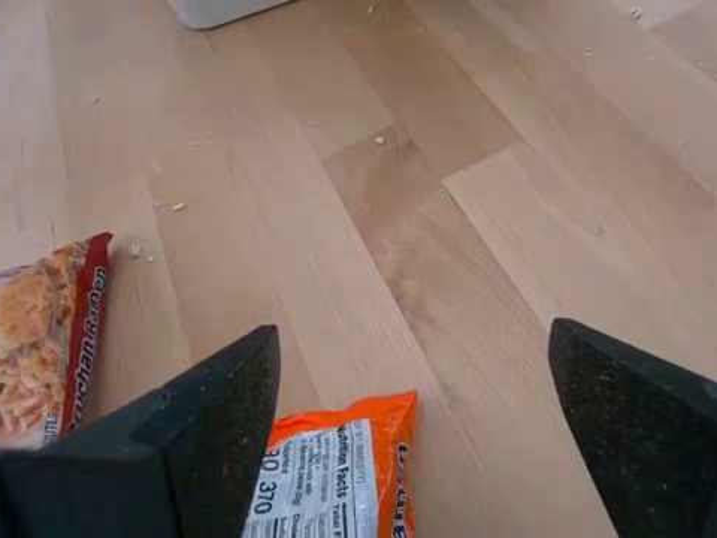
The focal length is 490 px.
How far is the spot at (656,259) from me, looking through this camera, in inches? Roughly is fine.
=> approx. 8 inches
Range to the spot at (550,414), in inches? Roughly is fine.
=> approx. 7 inches
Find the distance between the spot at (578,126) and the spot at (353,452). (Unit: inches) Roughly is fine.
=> approx. 8 inches
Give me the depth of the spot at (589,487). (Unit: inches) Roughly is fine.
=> approx. 6 inches
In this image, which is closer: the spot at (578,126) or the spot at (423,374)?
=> the spot at (423,374)
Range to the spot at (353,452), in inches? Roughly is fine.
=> approx. 5 inches
